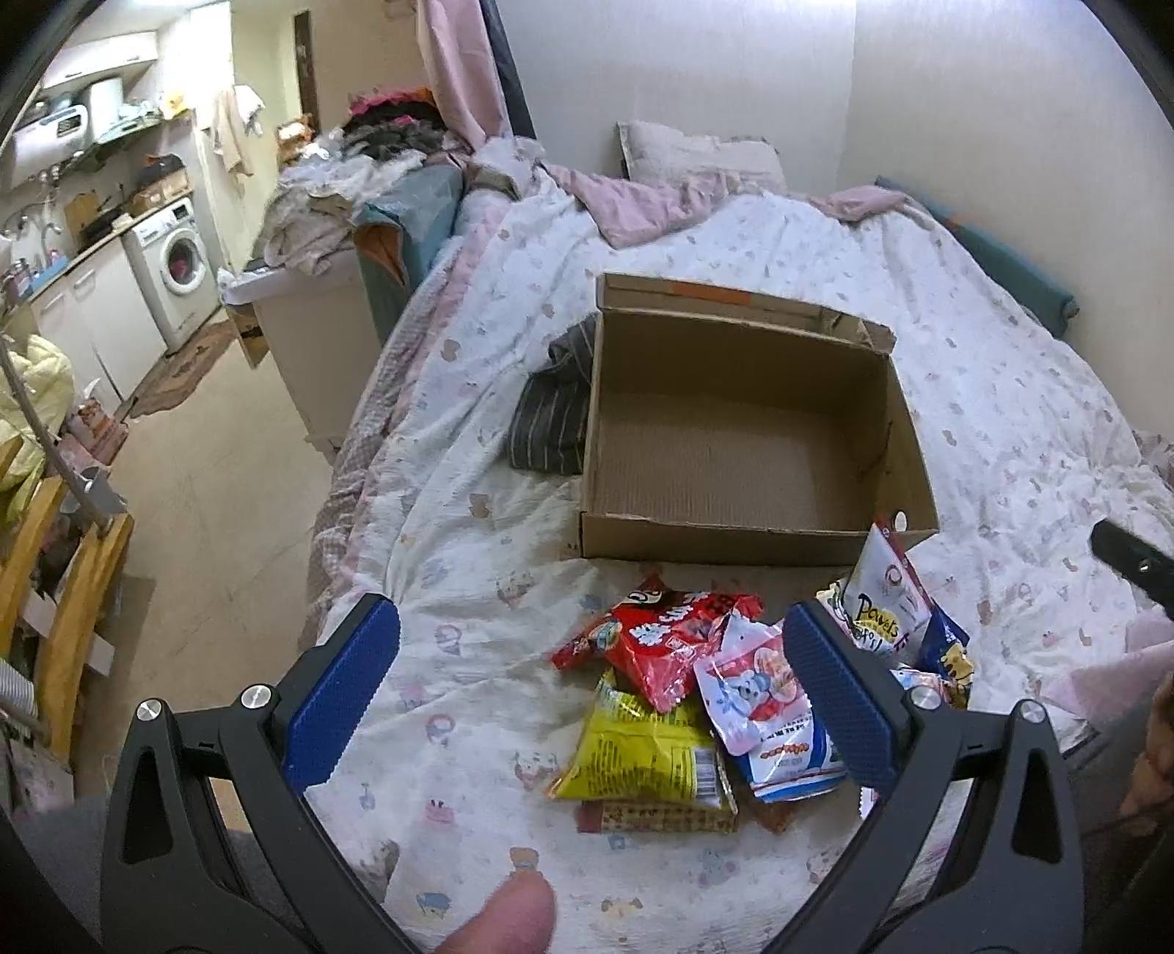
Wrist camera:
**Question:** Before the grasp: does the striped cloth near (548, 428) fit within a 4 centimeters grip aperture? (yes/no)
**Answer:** no

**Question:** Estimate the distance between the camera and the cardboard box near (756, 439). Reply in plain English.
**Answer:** Looks like 42.3 centimeters.

